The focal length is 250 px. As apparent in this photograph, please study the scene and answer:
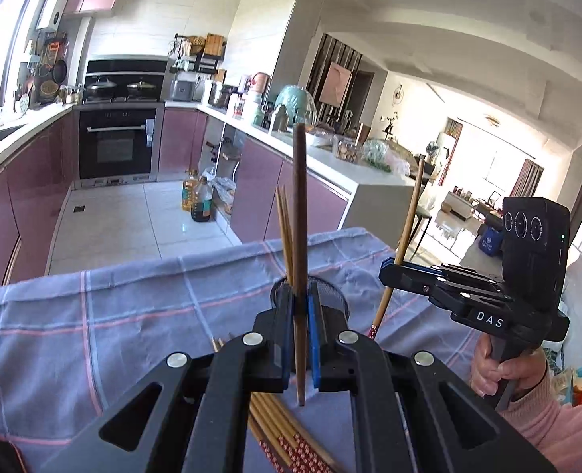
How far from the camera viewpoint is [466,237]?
11.859ft

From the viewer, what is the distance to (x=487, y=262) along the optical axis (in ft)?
9.049

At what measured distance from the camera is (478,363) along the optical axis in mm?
157

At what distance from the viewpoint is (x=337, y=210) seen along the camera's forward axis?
860 millimetres

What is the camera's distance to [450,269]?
192mm

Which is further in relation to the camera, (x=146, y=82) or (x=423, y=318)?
(x=146, y=82)

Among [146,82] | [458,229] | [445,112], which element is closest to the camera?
[146,82]

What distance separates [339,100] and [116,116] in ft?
10.927

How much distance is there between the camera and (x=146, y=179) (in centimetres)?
206.7

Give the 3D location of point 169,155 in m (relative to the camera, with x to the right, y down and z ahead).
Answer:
(-1.192, -0.777, 2.087)

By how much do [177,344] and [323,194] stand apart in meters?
0.753

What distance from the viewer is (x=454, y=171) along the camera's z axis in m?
4.915

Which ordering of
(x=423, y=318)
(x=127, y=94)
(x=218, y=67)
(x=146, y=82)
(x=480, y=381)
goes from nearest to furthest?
(x=480, y=381)
(x=423, y=318)
(x=127, y=94)
(x=146, y=82)
(x=218, y=67)

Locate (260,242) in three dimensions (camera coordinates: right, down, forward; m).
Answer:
(-0.059, 0.011, 0.471)

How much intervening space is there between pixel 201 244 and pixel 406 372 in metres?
1.673

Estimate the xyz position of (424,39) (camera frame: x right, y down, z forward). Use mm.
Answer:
(1637, -2424, 1959)

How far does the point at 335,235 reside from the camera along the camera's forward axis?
23.09 inches

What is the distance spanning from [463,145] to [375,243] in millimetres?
6081

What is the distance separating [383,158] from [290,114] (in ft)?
2.660

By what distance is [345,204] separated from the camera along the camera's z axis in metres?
0.831

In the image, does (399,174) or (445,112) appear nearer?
(399,174)

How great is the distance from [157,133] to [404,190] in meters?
2.087
